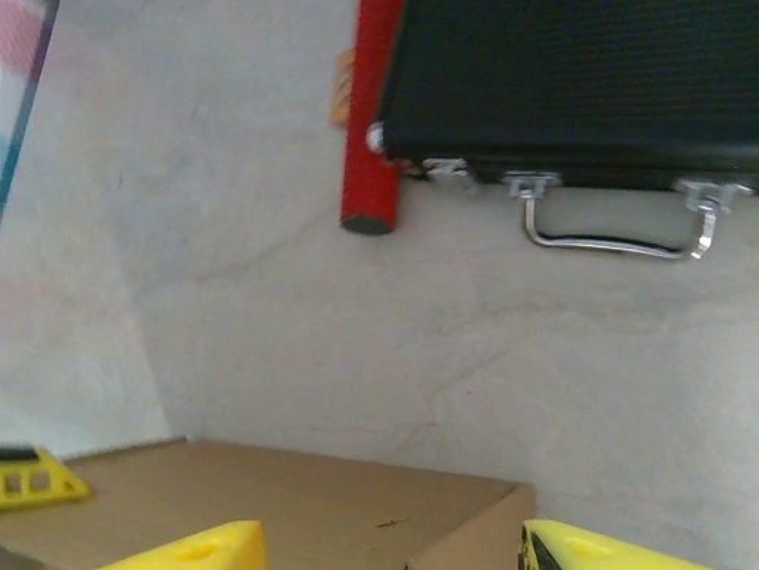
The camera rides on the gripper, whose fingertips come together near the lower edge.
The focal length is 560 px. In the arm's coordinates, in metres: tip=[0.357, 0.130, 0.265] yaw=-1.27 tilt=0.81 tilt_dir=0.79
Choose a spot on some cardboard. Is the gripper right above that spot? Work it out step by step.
Cardboard: at (393, 562)
Spot straight below the gripper: (588, 494)
Error right in the picture ~ -0.050 m
Error up in the picture ~ -0.019 m
Picture right, in the arm's axes = (cos(yaw), sin(yaw)) = (cos(-1.27), sin(-1.27)) = (0.296, -0.955)
Picture up, in the arm's axes = (-sin(yaw), cos(yaw)) = (0.955, 0.296)
Move = error right * picture right + error up * picture up = -0.050 * (0.296, -0.955) + (-0.019) * (0.955, 0.296) = (-0.033, 0.042) m
Target = tip + move = (0.357, 0.130) + (-0.033, 0.042) = (0.324, 0.172) m
Distance to move = sqrt((-0.033)**2 + 0.042**2) = 0.053 m
Lined up (within 0.02 m)? 0.053 >= 0.02, so no
